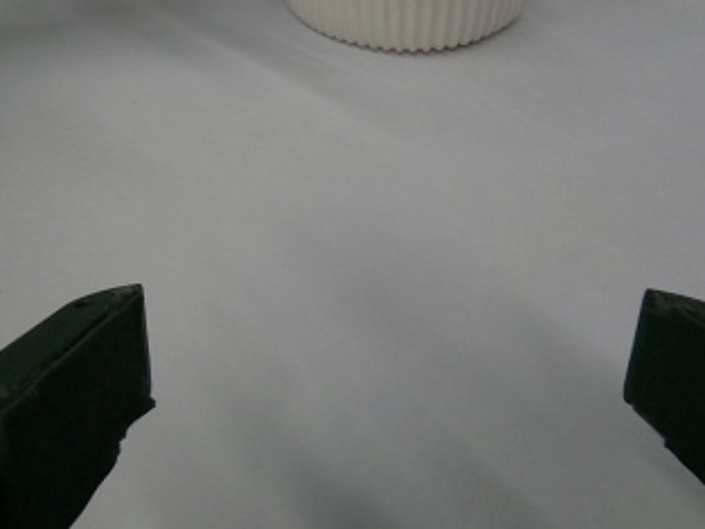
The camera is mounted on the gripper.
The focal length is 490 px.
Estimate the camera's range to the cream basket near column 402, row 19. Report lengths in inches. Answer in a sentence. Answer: Looking through the camera, the cream basket near column 402, row 19 is about 9.7 inches away.
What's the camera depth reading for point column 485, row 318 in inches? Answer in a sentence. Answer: Along the camera's viewing axis, point column 485, row 318 is 6.2 inches out.
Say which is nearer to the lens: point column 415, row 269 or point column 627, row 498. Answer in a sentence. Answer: Comparing how far point column 415, row 269 and point column 627, row 498 are from the camera, the nearer is point column 627, row 498.
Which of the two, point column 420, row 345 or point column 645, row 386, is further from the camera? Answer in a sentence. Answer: When point column 420, row 345 and point column 645, row 386 are compared by camera distance, the farther is point column 420, row 345.
